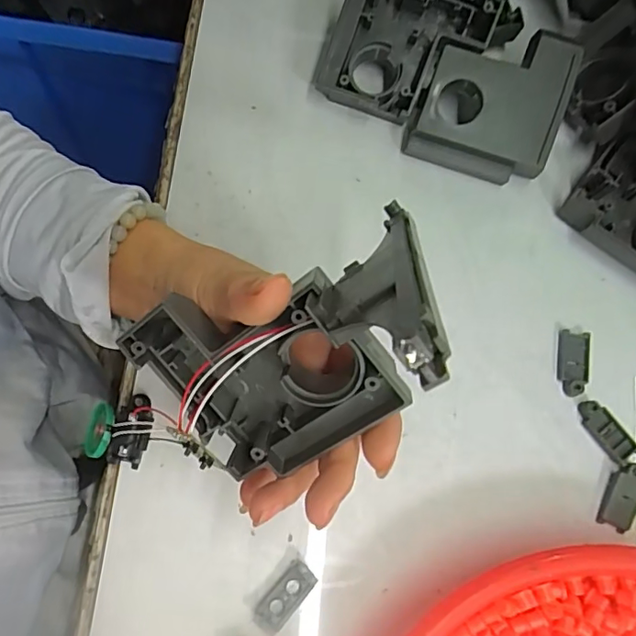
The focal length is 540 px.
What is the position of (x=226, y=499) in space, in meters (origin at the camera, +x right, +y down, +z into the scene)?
(-0.047, 0.092, 0.266)

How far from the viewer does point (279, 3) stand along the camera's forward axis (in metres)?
0.41

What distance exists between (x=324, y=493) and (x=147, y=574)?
0.12 m

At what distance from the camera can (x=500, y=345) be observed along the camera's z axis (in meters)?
0.31

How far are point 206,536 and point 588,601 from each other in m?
0.18

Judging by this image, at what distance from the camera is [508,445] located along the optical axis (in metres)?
0.30

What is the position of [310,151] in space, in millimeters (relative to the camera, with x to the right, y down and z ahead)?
(-6, -98, 329)

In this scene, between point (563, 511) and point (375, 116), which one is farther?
point (375, 116)

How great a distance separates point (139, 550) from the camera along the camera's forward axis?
10.01 inches

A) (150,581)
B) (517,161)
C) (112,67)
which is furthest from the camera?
(112,67)

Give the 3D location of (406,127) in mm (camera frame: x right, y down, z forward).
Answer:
(50, -111, 334)

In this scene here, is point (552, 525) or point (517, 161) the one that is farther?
point (517, 161)

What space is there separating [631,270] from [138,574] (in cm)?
31.1

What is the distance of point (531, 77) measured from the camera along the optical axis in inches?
12.36

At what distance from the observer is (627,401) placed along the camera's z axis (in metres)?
0.31

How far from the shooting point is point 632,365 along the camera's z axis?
314 millimetres

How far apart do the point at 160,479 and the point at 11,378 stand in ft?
0.33

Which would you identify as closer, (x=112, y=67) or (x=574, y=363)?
(x=574, y=363)

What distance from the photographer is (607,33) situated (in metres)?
0.34

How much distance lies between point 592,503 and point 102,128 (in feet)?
1.70

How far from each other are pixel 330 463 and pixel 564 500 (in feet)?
0.52

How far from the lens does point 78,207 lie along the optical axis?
25.7cm

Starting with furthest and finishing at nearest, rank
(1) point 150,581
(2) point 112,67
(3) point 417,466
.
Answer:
(2) point 112,67, (3) point 417,466, (1) point 150,581
